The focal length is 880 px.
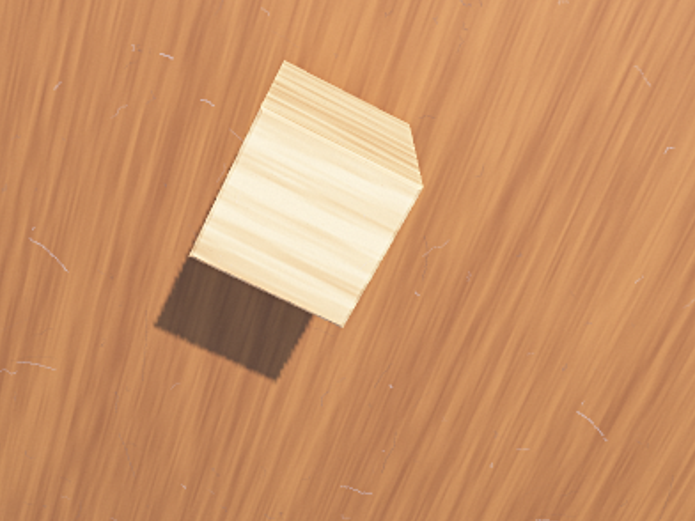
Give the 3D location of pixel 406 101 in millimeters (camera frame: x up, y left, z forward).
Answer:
(58, -22, 320)

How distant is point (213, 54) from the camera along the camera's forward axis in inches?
12.40

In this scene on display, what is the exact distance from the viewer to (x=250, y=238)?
255mm

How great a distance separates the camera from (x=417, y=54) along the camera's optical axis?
1.030ft

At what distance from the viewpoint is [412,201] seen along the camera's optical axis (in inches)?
9.86

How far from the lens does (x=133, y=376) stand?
365mm

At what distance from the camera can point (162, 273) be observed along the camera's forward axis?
0.347m

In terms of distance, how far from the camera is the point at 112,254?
34.5cm

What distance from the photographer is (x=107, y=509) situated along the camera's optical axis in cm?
39.0

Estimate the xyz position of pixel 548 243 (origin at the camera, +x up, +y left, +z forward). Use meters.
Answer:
(0.007, -0.077, 0.340)
